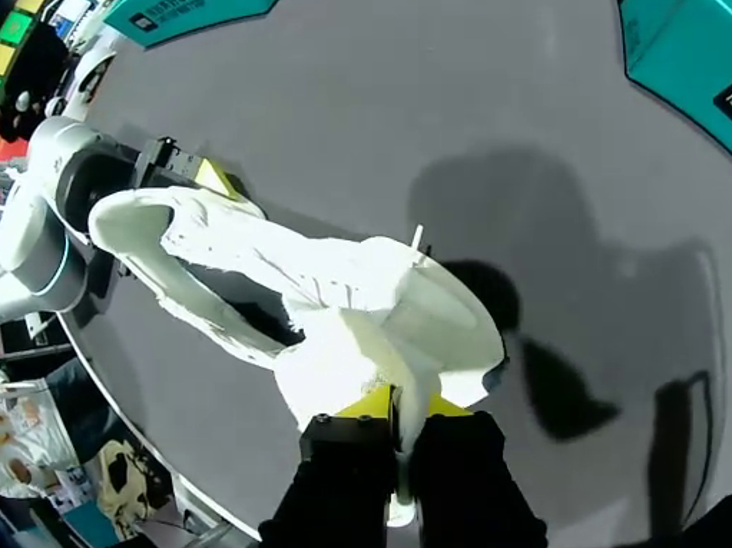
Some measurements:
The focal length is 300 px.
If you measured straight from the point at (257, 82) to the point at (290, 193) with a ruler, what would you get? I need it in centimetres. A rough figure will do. 14
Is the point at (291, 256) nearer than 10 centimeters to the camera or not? no
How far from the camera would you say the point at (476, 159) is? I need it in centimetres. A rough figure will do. 20
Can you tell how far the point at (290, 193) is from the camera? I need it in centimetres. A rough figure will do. 24
